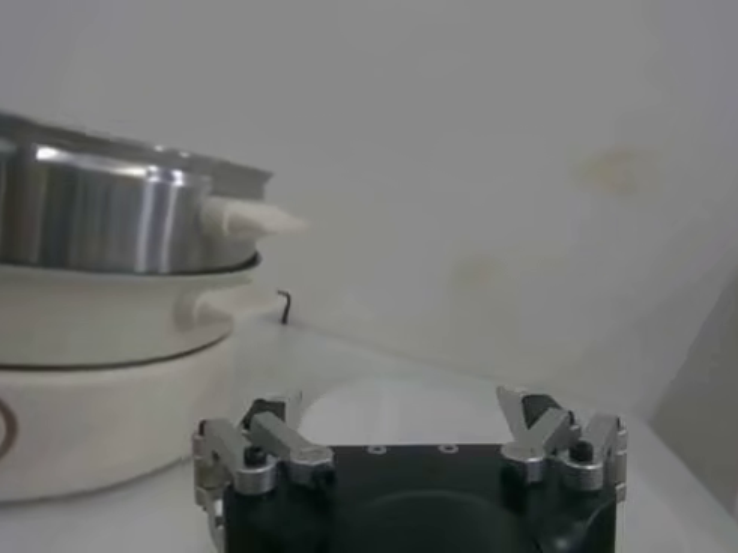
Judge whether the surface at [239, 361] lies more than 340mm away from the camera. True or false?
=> true
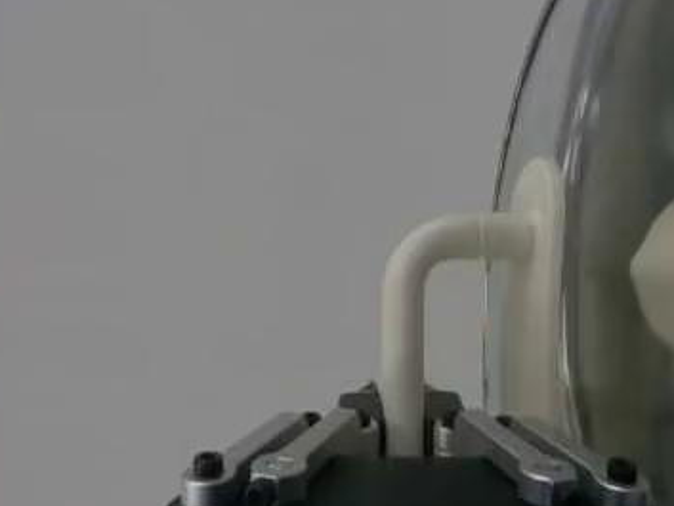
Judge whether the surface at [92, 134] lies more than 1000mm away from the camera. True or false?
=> false
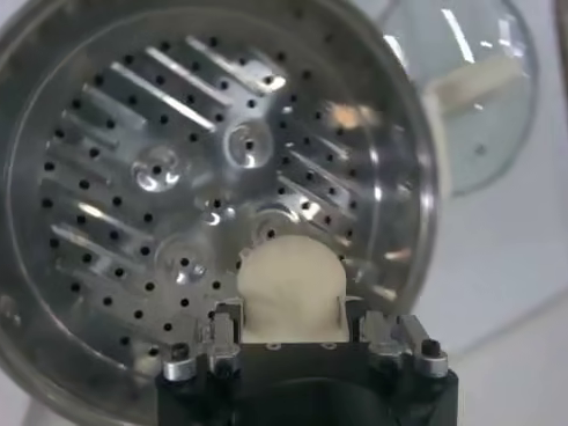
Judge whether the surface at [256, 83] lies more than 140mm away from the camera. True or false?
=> true
